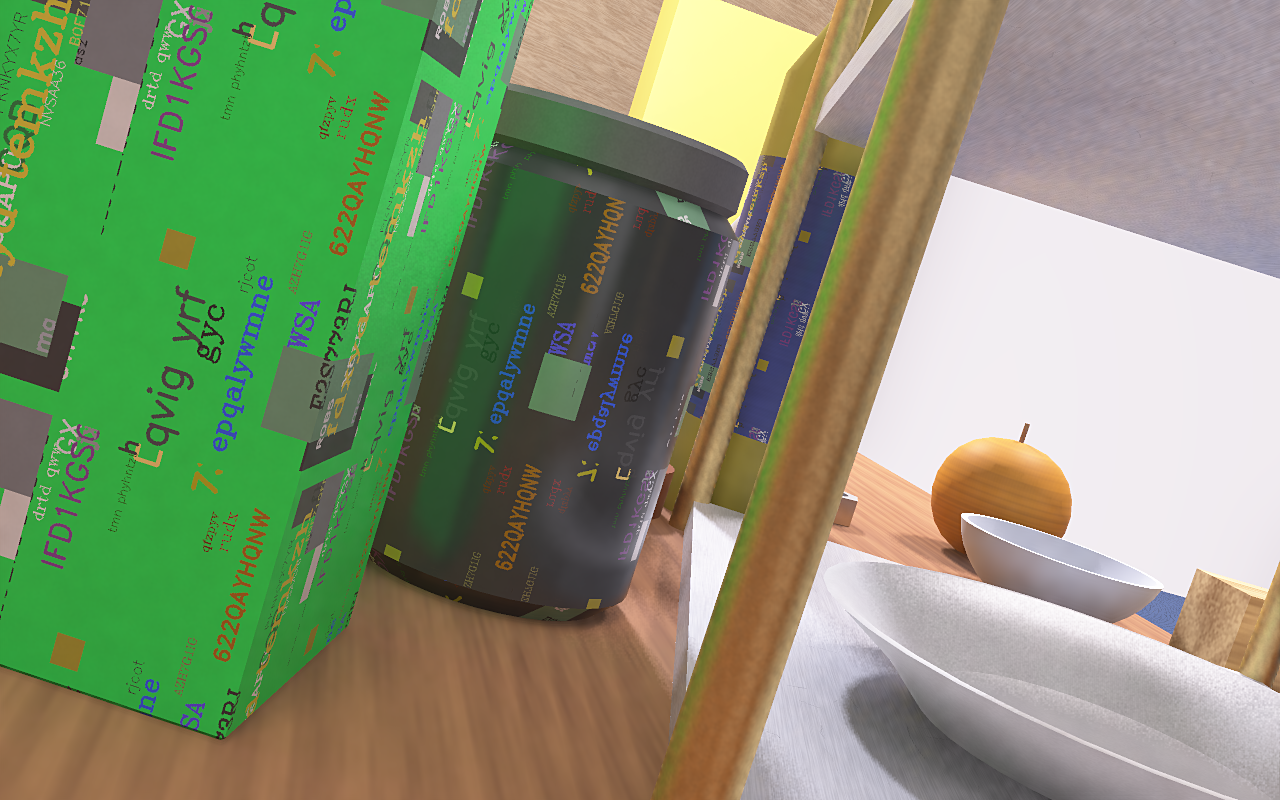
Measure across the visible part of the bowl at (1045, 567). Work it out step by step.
Physical span ≈ 7.9 cm
Endpoints: (963, 541), (1150, 601)
Span in the image = √((1150 - 963)² + (601 - 541)²) = 196 px
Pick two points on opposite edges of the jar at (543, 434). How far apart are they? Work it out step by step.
Physical span ≈ 12.6 cm
Endpoints: (491, 611), (637, 119)
Span in the image = √((637 - 491)² + (611 - 119)²) = 513 px
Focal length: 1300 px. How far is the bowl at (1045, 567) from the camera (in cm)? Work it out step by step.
Depth = focal length × physical span / span in the image = 1300 × 7.9 / 196 = 52.4 cm
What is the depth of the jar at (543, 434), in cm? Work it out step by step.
Depth = focal length × physical span / span in the image = 1300 × 12.6 / 513 = 31.9 cm
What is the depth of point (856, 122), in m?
0.434
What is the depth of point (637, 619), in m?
0.364
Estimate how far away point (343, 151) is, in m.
0.205
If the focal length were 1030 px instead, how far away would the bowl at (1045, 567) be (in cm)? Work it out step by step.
Depth = focal length × physical span / span in the image = 1030 × 7.9 / 196 = 41.5 cm
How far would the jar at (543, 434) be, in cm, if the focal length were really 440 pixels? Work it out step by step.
Depth = focal length × physical span / span in the image = 440 × 12.6 / 513 = 10.8 cm
